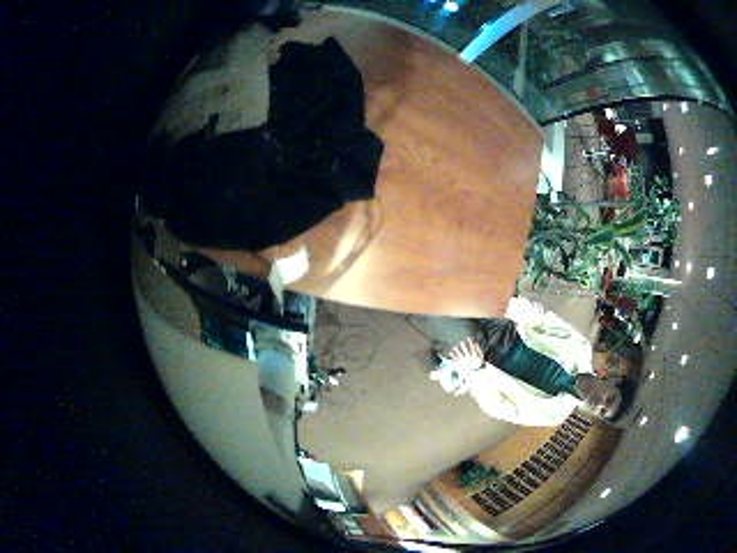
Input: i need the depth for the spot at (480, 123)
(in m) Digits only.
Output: 0.353
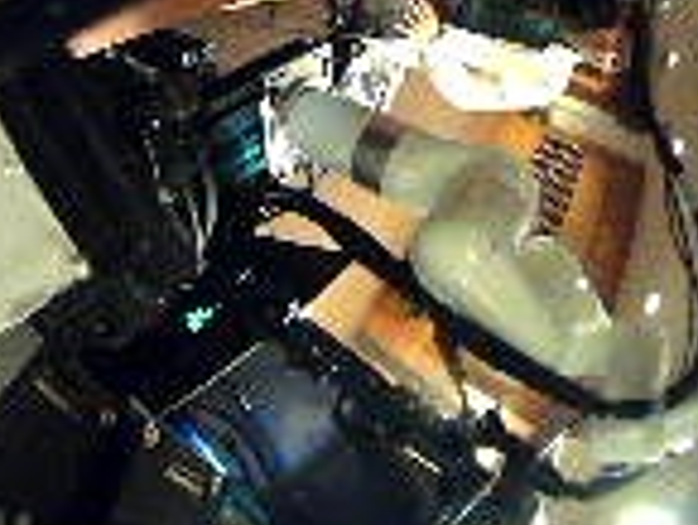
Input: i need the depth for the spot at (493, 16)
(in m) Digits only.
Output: 0.965
